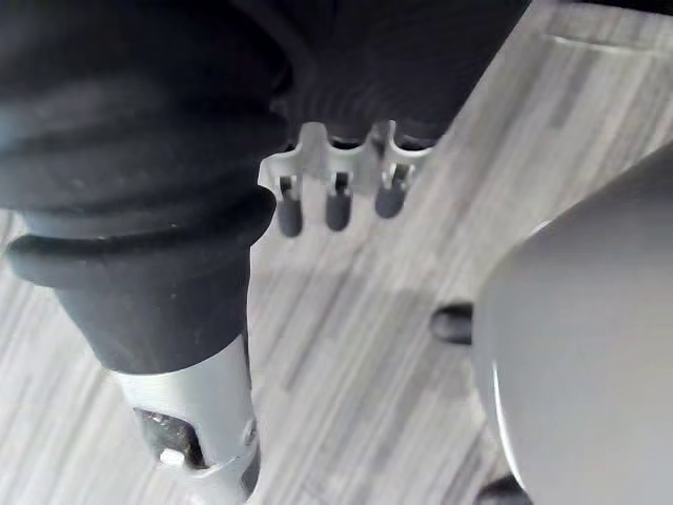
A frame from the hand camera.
Is the surface at (x=87, y=432) more distant from the camera than 50 cm? -> yes
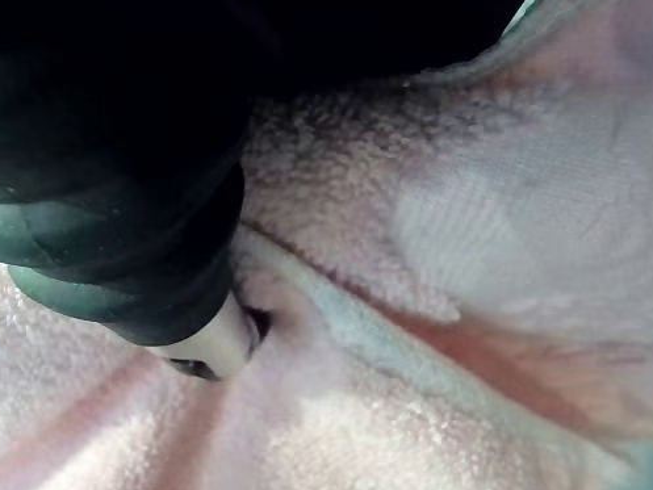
Is the surface at (x=46, y=121) more distant from the camera than 2 cm? -> yes
